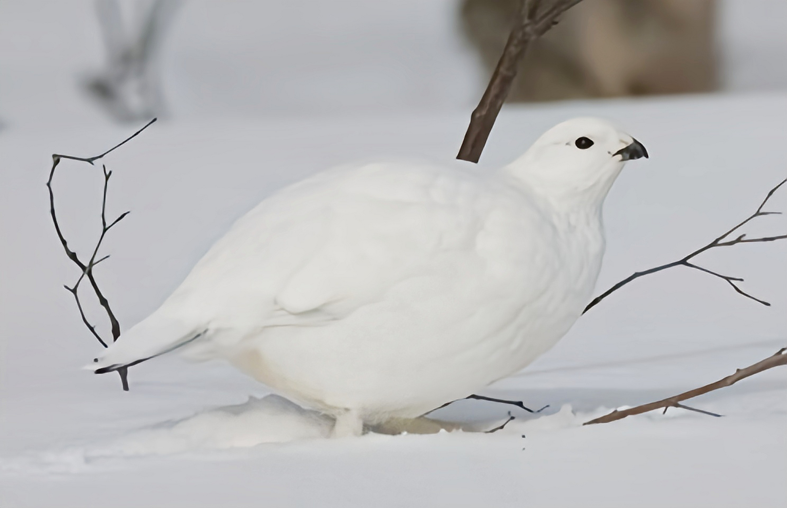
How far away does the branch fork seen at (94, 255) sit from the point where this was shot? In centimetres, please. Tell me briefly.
The depth is 96.4 cm.
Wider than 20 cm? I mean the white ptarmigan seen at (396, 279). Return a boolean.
False
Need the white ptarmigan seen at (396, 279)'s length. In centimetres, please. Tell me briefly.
31.6 cm end to end.
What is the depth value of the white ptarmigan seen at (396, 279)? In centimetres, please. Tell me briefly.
Its depth is about 77.9 cm.
